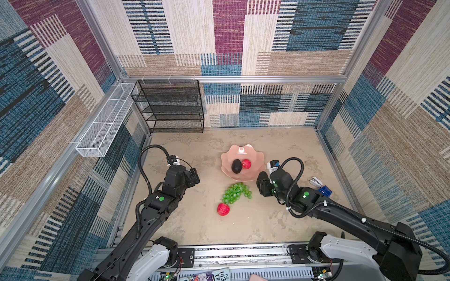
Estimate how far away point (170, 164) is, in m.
0.669
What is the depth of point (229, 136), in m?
1.204
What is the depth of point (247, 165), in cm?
99.5
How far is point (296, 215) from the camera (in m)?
0.565
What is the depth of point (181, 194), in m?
0.614
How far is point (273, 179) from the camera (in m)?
0.610
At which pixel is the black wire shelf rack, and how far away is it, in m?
(166, 108), 1.141 m
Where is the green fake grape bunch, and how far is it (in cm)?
(233, 193), 88.8 cm
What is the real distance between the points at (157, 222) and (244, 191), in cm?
50.3
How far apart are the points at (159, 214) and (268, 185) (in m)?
0.416
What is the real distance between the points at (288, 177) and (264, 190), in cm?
14.2
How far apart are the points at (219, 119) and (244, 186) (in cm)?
51.5
